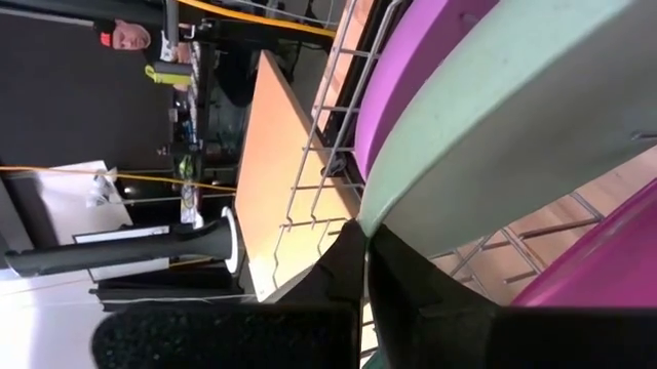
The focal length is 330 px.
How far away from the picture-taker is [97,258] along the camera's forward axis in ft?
5.563

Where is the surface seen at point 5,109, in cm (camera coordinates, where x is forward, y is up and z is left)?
(241.2, 57.8, 238.6)

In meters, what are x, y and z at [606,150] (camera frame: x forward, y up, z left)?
(0.159, 0.018, -0.133)

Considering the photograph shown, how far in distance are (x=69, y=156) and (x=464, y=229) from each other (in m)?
3.389

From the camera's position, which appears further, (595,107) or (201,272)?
(201,272)

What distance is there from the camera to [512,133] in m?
0.136

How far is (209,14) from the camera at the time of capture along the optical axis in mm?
682

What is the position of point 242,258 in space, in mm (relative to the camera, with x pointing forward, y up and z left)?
(1777, -380, 474)

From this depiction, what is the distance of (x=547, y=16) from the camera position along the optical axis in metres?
0.066

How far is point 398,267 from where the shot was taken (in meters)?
0.077

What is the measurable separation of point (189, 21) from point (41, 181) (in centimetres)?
301.4

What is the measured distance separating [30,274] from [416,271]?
2.198m

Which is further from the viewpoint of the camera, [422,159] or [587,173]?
[587,173]

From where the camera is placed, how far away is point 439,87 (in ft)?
0.278

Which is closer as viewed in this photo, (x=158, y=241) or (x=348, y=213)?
(x=348, y=213)

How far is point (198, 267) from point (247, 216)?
240.8 centimetres

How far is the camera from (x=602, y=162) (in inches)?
6.52

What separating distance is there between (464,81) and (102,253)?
2060 mm

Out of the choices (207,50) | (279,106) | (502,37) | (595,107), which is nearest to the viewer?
(502,37)

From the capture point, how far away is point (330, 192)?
664mm

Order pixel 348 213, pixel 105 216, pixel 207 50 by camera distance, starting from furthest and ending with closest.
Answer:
pixel 105 216, pixel 207 50, pixel 348 213

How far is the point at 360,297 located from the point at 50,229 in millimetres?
3842

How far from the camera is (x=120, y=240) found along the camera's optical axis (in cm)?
175.8
